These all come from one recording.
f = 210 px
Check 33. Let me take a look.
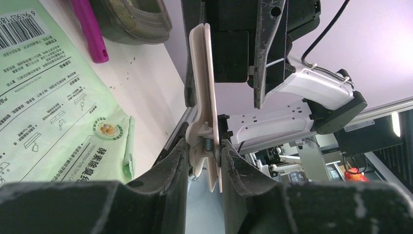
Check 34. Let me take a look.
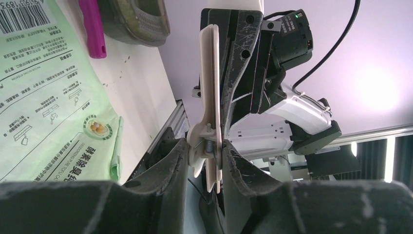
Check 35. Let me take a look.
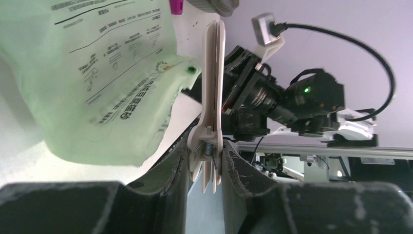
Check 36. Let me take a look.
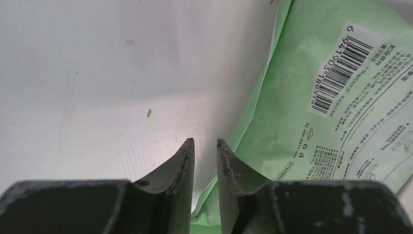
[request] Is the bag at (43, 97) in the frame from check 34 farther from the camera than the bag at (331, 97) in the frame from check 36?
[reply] yes
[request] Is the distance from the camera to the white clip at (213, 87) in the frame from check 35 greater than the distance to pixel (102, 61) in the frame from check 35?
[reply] no
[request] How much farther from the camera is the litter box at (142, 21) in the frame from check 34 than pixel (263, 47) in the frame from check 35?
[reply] 0.136 metres
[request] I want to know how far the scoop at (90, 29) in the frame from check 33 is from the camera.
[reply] 0.361 metres
